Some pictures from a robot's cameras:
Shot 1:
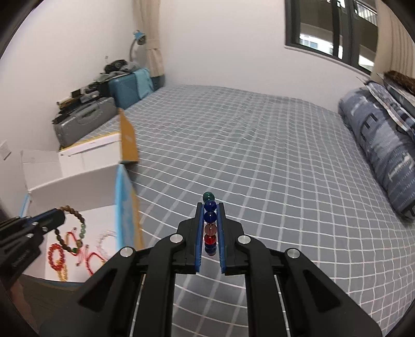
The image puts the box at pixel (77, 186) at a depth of 27 centimetres.
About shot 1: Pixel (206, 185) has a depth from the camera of 42 centimetres.
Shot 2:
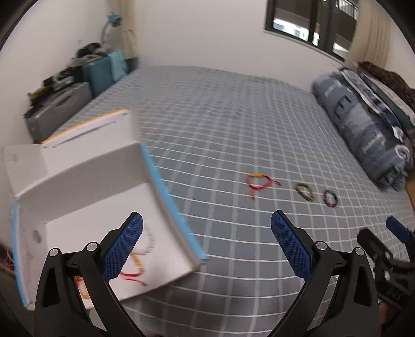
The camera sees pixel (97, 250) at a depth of 6 centimetres.
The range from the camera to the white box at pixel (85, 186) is 26 centimetres.
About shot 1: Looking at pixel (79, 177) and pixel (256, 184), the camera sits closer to pixel (79, 177).
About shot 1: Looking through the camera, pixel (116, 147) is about 48 centimetres away.
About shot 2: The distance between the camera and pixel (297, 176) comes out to 41 centimetres.
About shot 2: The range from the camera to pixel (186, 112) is 63 centimetres.
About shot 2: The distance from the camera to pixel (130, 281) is 21 centimetres.
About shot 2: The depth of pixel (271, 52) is 83 centimetres.
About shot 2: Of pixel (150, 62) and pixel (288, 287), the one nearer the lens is pixel (288, 287).
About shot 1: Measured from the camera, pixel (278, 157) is 54 centimetres away.
